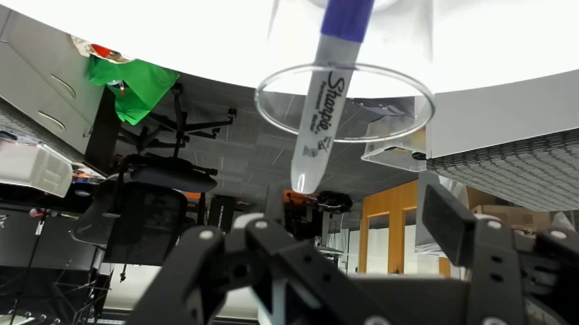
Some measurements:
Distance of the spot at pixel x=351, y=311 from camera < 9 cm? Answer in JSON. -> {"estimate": true}
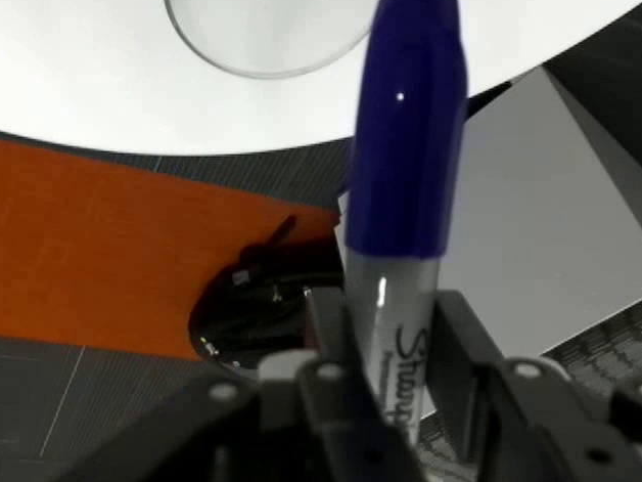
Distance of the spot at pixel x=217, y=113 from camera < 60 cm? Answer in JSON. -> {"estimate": true}
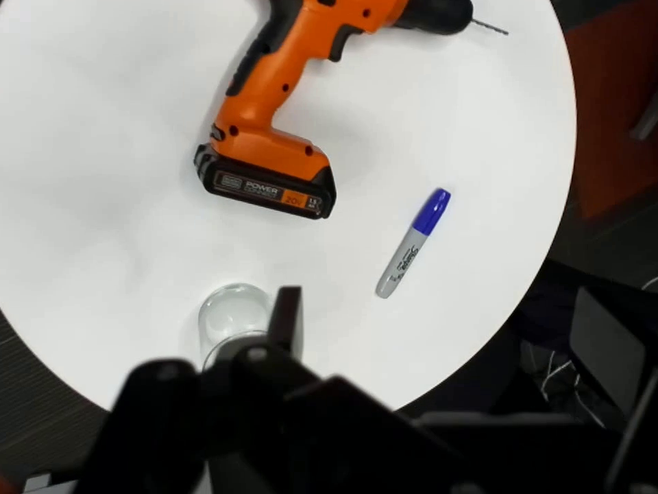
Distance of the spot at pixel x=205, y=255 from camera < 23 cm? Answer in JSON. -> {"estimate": false}
